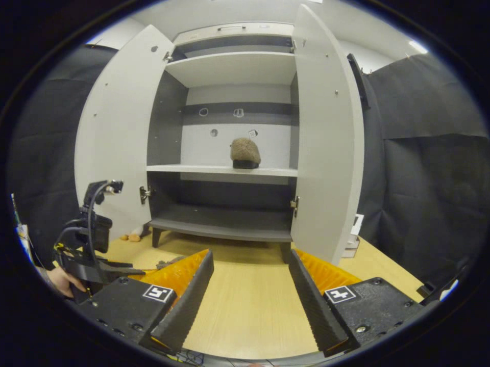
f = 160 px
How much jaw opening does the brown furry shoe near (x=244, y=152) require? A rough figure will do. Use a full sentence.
A grasp on the brown furry shoe near (x=244, y=152) requires a jaw opening of about 3 inches.
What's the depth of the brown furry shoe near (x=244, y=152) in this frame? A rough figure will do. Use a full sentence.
The distance between the lens and the brown furry shoe near (x=244, y=152) is 15 inches.
